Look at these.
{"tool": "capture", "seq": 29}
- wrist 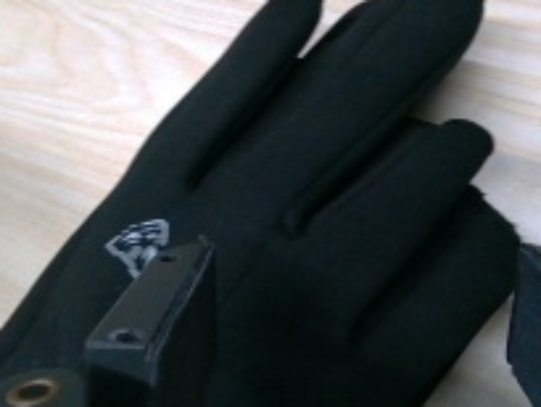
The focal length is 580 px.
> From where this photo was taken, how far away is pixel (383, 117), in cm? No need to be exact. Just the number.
14
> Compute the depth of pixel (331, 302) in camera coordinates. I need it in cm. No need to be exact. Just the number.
12
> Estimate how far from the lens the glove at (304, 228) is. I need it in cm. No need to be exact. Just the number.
13
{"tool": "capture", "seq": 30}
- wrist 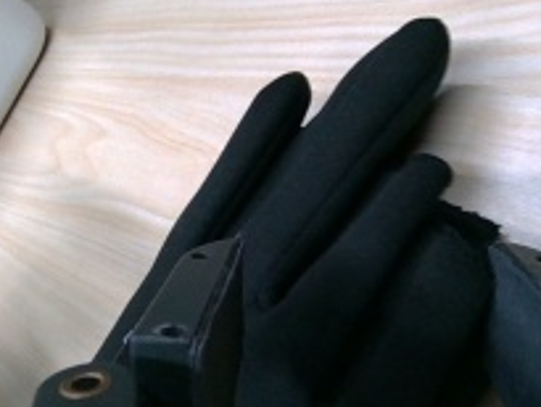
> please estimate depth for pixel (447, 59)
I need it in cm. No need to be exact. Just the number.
15
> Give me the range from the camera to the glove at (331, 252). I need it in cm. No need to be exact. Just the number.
12
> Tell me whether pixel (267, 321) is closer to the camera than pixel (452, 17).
Yes.
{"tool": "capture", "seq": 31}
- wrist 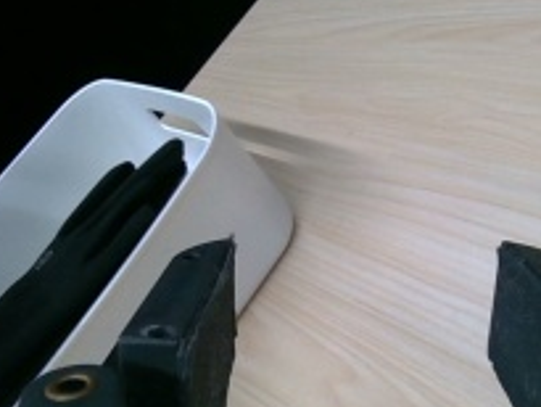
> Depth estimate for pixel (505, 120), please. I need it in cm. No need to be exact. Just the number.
32
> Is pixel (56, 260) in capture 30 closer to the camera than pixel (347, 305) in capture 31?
Yes.
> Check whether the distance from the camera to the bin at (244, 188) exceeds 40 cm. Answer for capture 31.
No.
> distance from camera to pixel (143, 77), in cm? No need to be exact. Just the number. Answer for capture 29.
20
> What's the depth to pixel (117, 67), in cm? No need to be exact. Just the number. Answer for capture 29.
21
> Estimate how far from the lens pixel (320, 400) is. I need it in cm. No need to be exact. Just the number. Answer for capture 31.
28
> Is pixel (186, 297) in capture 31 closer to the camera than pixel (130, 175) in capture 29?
Yes.
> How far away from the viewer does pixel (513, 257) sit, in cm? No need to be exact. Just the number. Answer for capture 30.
9
